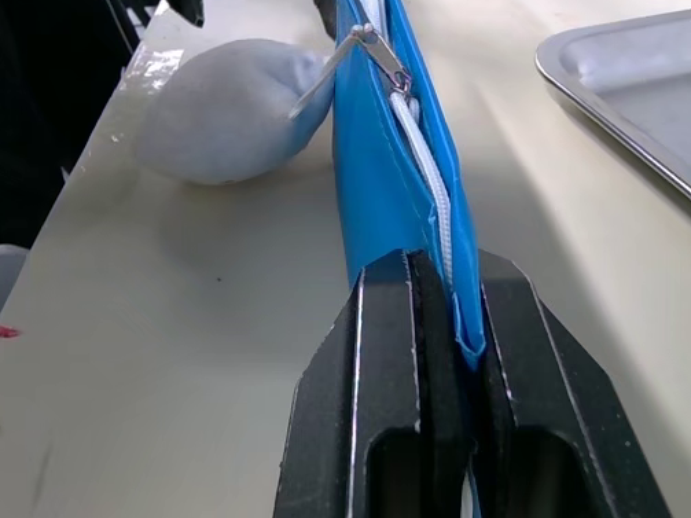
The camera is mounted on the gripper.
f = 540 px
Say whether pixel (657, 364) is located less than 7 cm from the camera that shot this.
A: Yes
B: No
B: No
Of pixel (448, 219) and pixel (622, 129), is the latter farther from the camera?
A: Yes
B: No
A: Yes
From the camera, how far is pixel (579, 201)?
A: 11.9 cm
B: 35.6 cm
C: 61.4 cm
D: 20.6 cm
D: 20.6 cm
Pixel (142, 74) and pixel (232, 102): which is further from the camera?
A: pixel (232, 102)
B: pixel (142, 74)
B: pixel (142, 74)
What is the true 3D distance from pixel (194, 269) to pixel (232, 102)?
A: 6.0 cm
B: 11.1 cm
A: 6.0 cm
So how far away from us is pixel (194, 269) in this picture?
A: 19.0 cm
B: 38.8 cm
A: 19.0 cm
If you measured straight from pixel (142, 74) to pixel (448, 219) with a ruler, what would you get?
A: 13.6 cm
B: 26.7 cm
B: 26.7 cm
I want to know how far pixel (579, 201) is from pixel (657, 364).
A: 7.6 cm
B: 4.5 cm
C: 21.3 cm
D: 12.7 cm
A: 7.6 cm
